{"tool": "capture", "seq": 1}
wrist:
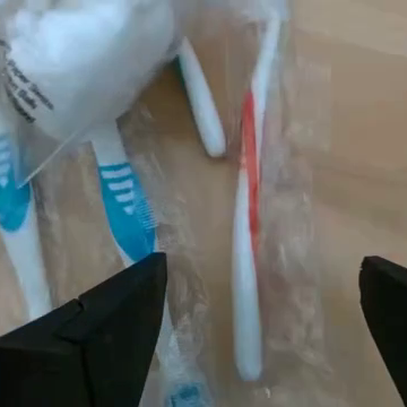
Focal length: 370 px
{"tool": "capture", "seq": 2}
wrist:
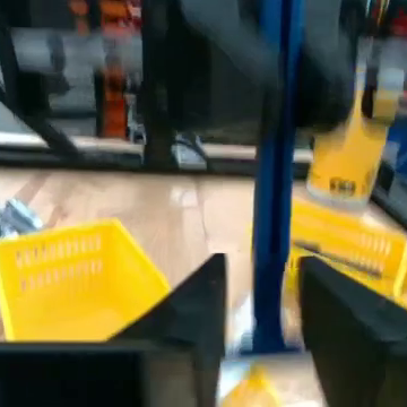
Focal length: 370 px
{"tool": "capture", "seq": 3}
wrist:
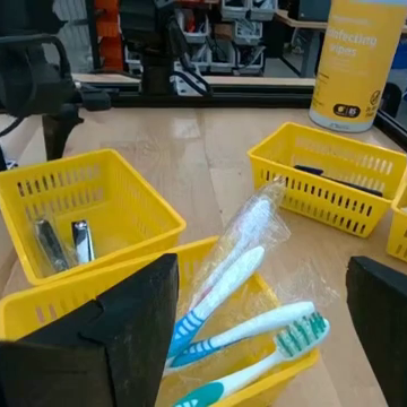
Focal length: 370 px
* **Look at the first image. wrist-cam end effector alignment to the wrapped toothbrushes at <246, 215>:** left: 0.1 inches / up: 0.4 inches
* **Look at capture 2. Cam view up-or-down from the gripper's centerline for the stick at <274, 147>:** up
